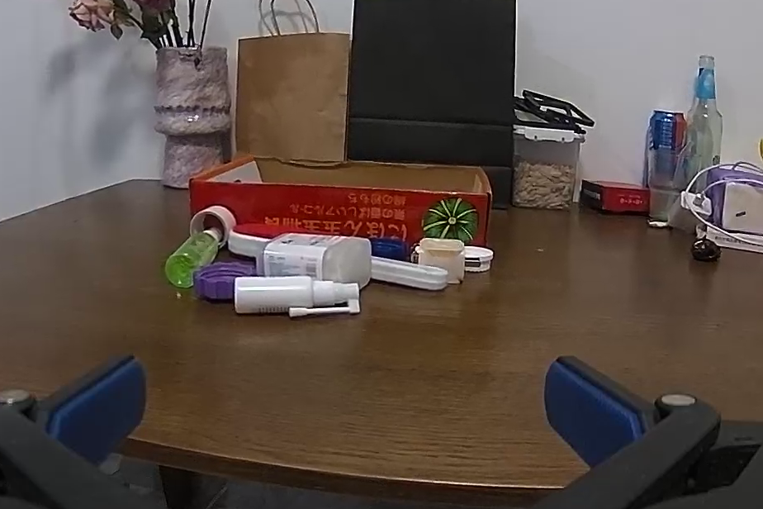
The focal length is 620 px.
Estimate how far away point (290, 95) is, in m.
1.008
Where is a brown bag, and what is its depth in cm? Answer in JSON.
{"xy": [288, 75], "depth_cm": 100.8}
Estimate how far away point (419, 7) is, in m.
0.901
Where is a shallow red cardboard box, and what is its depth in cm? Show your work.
Location: (329, 198)
Endpoints: (190, 193), (490, 207)
Size in the image = √((490 − 190)² + (207 − 193)²) = 300 px
Real size ≈ 32.6 cm
Distance from the camera = focal length × real size / size in the image = 620 × 32.6 / 300 = 67.4 cm
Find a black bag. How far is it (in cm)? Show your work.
Location: (430, 94)
Endpoints: (350, 70), (514, 78)
Size in the image = √((514 − 350)² + (78 − 70)²) = 164 px
Real size ≈ 25.2 cm
Distance from the camera = focal length × real size / size in the image = 620 × 25.2 / 164 = 95.3 cm
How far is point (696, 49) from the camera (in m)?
0.917
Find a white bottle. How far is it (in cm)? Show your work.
Location: (297, 296)
Endpoints: (234, 296), (358, 296)
Size in the image = 358 − 234 = 124 px
Real size ≈ 9.7 cm
Distance from the camera = focal length × real size / size in the image = 620 × 9.7 / 124 = 48.5 cm
